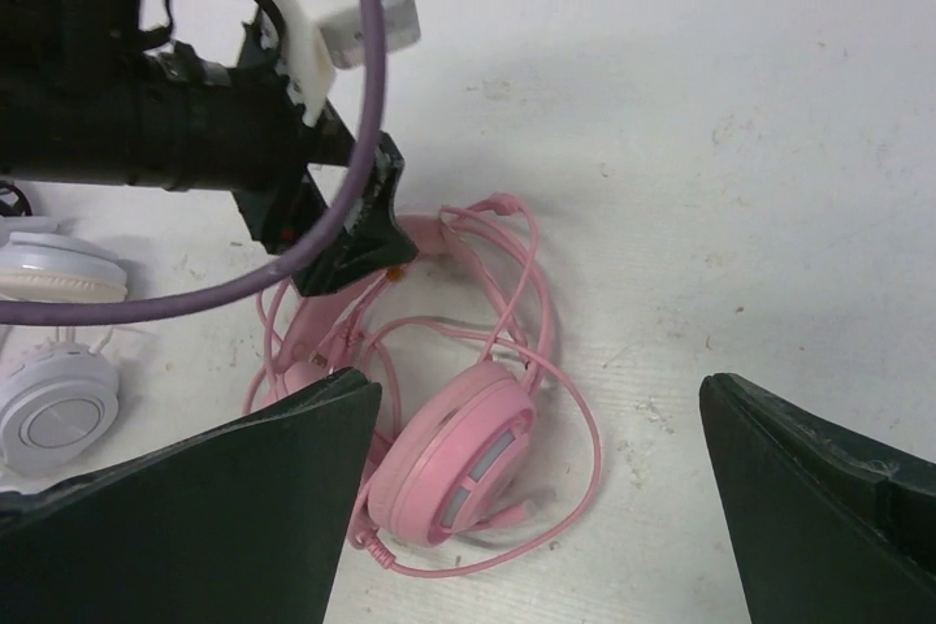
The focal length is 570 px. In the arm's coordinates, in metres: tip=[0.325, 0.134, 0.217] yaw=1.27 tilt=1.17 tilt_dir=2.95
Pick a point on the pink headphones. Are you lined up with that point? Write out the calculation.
Pink headphones: at (442, 468)
Going straight down, the gripper lands at: (626, 434)
Offset right in the image ≈ -0.077 m
Offset up in the image ≈ -0.022 m
Image right, in the arm's axes = (cos(yaw), sin(yaw)) = (cos(1.27), sin(1.27)) = (0.296, 0.955)
Image up, in the arm's axes = (-sin(yaw), cos(yaw)) = (-0.955, 0.296)
Move = offset right · image right + offset up · image up = -0.077 · (0.296, 0.955) + (-0.022) · (-0.955, 0.296) = (-0.002, -0.080) m
Target = tip + move = (0.325, 0.134) + (-0.002, -0.080) = (0.323, 0.054) m
Distance to move = √((-0.002)² + (-0.080)²) = 0.080 m
Lined up (within 0.02 m)? 0.080 ≥ 0.02, so no
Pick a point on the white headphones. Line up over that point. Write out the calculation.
White headphones: at (59, 386)
Going straight down, the gripper lands at: (626, 434)
Offset right in the image ≈ -0.388 m
Offset up in the image ≈ 0.032 m
Image right, in the arm's axes = (cos(yaw), sin(yaw)) = (cos(1.27), sin(1.27)) = (0.296, 0.955)
Image up, in the arm's axes = (-sin(yaw), cos(yaw)) = (-0.955, 0.296)
Move = offset right · image right + offset up · image up = -0.388 · (0.296, 0.955) + 0.032 · (-0.955, 0.296) = (-0.145, -0.361) m
Target = tip + move = (0.325, 0.134) + (-0.145, -0.361) = (0.180, -0.227) m
Distance to move = √((-0.145)² + (-0.361)²) = 0.389 m
Already lined up (within 0.02 m)? 0.389 ≥ 0.02, so no
